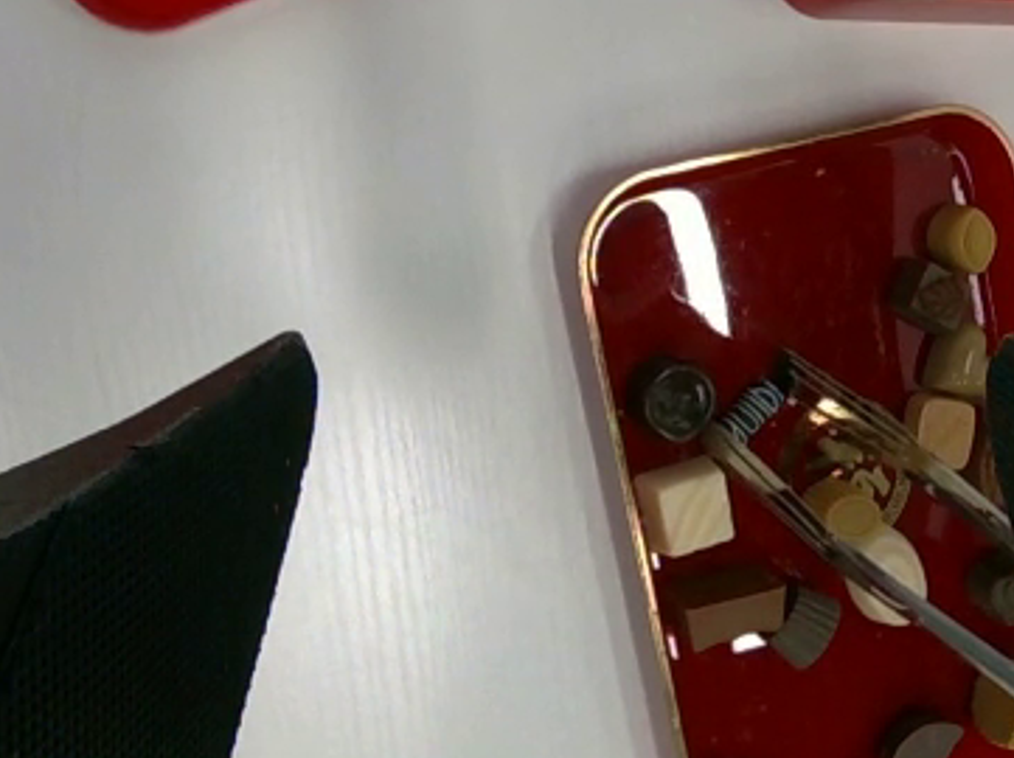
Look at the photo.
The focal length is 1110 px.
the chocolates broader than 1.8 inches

No.

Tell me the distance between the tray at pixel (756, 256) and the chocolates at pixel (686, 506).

Roughly 3.3 inches.

